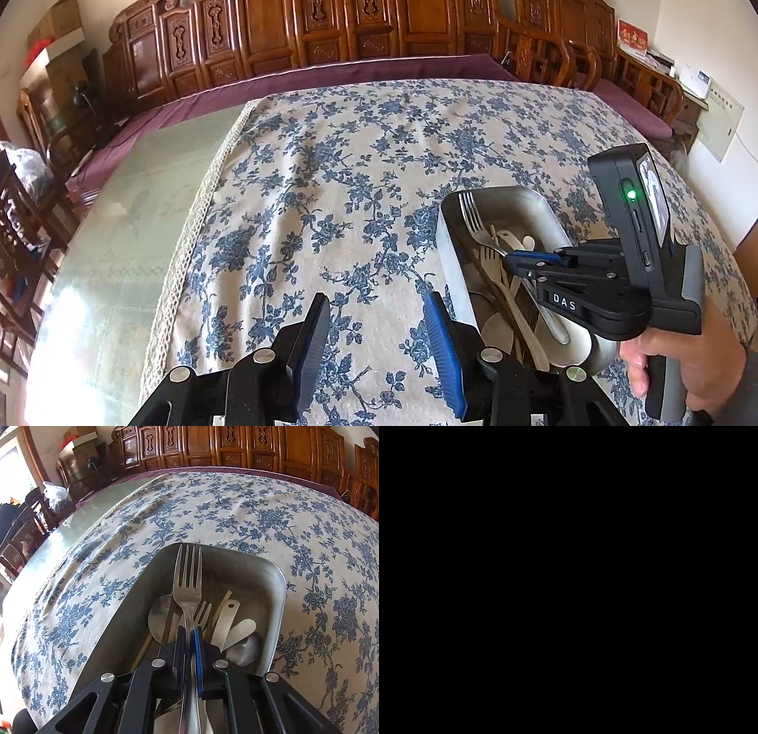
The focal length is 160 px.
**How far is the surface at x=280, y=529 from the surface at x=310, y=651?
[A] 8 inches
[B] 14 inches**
A

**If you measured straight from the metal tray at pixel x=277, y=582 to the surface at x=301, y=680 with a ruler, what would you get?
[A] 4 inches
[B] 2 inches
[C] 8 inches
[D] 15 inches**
A

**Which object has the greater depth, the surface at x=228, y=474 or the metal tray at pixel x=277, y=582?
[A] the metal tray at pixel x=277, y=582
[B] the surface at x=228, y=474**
B

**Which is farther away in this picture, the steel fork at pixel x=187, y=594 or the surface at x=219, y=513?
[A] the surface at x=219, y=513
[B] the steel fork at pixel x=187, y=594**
A

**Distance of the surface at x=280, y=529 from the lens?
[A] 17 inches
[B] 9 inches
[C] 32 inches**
B

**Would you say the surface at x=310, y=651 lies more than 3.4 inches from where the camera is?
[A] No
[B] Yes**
B

